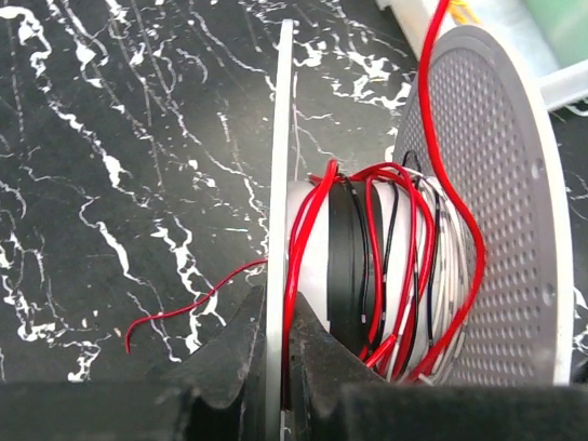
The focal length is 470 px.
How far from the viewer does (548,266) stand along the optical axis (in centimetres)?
10.5

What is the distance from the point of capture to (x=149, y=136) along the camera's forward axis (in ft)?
1.286

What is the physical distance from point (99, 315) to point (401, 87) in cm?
30.5

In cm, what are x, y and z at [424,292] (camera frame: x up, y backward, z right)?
(-2.4, -15.4, 4.3)

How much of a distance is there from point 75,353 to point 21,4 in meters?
0.316

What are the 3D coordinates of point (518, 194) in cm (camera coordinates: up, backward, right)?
(0.7, -12.0, 5.7)

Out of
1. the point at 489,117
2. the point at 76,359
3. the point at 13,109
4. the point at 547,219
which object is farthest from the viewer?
the point at 13,109

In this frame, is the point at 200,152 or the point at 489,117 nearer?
the point at 489,117

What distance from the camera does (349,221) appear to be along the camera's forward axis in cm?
16.6

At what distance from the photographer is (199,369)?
0.081 meters

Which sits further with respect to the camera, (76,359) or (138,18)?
(138,18)

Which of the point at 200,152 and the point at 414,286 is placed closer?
the point at 414,286

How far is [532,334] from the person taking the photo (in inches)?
4.31

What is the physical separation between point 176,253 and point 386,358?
0.813 feet

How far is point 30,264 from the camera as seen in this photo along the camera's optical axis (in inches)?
14.88

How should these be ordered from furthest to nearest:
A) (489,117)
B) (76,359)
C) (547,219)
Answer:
(76,359)
(489,117)
(547,219)

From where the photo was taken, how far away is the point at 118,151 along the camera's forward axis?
39.1 centimetres

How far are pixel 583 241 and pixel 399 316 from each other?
274 millimetres

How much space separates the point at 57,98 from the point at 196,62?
12.5 centimetres

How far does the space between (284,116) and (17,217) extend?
35.2 centimetres

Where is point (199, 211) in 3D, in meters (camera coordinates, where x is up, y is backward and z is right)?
(0.007, -0.378, -0.076)

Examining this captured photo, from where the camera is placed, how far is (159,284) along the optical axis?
1.210 ft

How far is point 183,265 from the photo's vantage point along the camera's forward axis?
1.215ft
